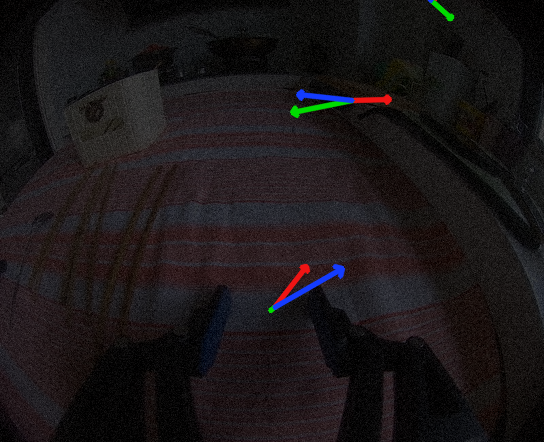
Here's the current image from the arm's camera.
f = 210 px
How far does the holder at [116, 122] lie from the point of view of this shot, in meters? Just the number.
0.217

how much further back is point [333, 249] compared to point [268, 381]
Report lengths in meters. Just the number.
0.055

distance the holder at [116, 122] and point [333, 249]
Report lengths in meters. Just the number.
0.335

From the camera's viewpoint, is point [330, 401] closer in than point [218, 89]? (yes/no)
Yes

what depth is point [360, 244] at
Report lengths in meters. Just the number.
0.146

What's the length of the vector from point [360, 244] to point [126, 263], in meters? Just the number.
0.181

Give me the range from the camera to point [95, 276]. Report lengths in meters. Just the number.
0.124

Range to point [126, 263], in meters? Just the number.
0.136

